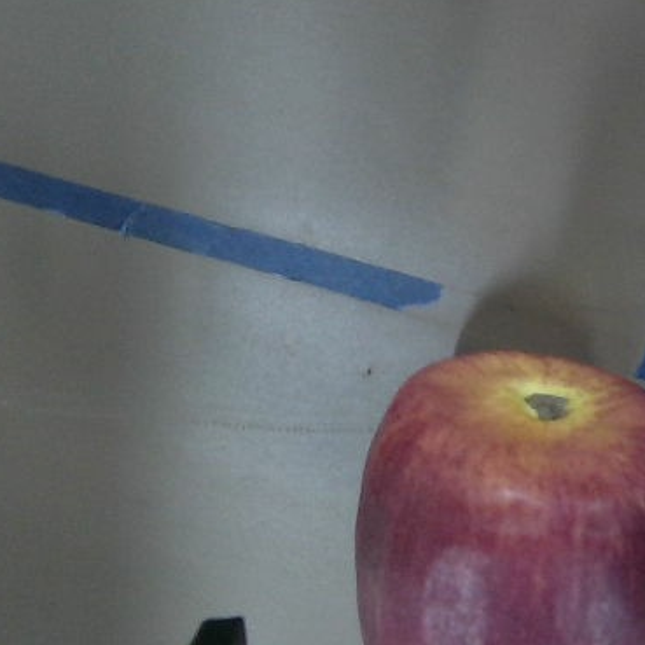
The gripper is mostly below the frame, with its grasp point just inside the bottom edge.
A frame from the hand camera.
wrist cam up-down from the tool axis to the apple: 0.9 in up
